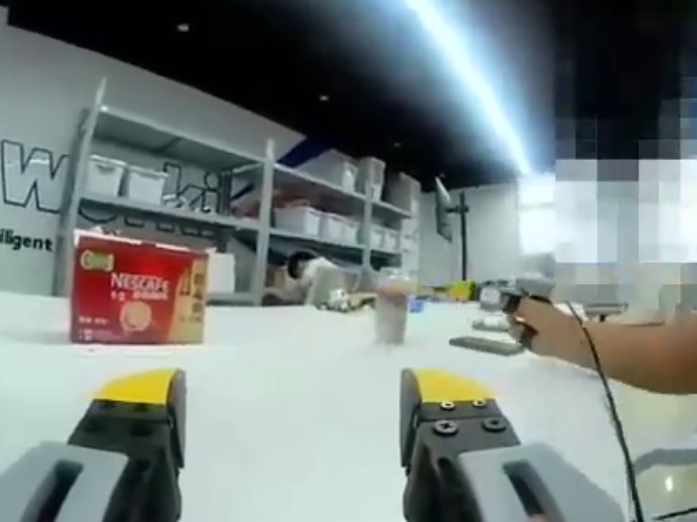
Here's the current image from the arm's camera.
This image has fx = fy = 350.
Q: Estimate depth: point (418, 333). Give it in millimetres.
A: 899 mm
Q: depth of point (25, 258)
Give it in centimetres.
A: 169.3 cm
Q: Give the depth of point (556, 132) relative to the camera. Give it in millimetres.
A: 3766 mm
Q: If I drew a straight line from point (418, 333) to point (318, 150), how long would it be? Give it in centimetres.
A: 378.8 cm
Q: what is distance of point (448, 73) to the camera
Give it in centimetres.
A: 284.7 cm
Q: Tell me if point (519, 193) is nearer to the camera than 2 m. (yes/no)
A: no
